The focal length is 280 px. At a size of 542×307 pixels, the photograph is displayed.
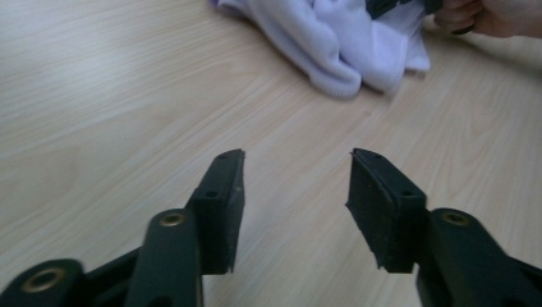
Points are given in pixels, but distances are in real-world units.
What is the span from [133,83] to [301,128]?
12.1 cm

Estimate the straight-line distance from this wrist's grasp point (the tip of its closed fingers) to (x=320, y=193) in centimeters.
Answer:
6.6

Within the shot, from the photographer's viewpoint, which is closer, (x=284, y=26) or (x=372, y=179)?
(x=372, y=179)

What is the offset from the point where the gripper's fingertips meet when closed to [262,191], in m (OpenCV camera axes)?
(-0.015, 0.015, 0.053)

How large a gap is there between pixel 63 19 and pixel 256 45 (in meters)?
0.153

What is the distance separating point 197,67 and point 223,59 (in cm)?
2.4

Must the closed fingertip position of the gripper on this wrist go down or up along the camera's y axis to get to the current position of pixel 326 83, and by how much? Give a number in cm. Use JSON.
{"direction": "up", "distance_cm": 6.5}

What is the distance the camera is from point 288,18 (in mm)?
220

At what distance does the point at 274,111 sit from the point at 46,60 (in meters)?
0.159

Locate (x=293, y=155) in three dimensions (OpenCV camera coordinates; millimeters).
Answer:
(15, 1, 187)

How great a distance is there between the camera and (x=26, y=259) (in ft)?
0.395

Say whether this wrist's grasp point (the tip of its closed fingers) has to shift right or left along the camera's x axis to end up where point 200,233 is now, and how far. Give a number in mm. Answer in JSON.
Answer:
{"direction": "left", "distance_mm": 29}

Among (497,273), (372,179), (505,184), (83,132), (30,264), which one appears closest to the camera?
(497,273)

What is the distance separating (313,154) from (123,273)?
14.6 cm

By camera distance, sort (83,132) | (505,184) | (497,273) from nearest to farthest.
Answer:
(497,273)
(83,132)
(505,184)

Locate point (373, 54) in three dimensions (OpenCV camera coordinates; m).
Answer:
(0.087, -0.084, 0.235)

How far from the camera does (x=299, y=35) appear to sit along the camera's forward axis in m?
0.221

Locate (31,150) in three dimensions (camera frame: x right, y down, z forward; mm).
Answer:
(-130, -2, 149)

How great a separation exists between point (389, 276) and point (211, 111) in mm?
150

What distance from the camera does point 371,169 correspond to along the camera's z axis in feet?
0.277

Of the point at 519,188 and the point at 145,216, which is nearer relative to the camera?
the point at 145,216

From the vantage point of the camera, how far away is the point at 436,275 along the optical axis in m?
0.063

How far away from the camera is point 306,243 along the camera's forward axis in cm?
15.3

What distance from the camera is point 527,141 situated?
255mm

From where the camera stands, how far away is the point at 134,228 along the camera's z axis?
0.453ft

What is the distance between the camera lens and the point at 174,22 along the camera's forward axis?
24.4 cm

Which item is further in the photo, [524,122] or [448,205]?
[524,122]
